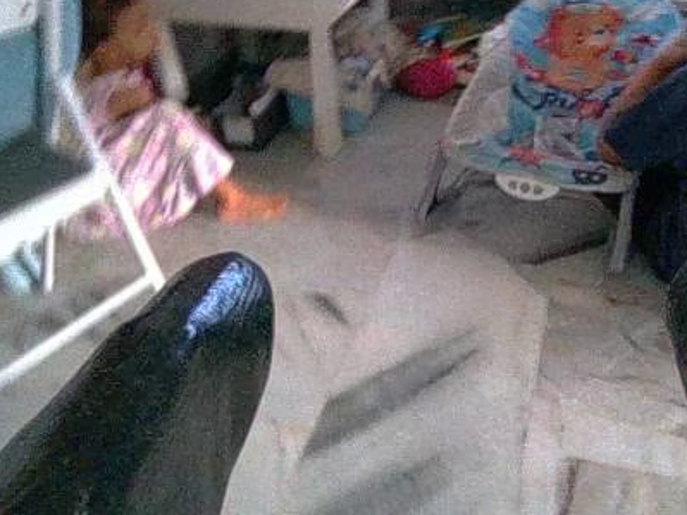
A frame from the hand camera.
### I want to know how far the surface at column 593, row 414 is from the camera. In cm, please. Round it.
It's roughly 102 cm from the lens.

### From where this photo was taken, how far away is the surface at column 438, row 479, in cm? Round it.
The surface at column 438, row 479 sits about 96 cm away.

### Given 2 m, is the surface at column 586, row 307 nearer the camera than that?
yes

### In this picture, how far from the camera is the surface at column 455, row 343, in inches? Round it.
Approximately 46 in.

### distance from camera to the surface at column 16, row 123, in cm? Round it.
Looks like 98 cm.

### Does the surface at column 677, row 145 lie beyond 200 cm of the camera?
no

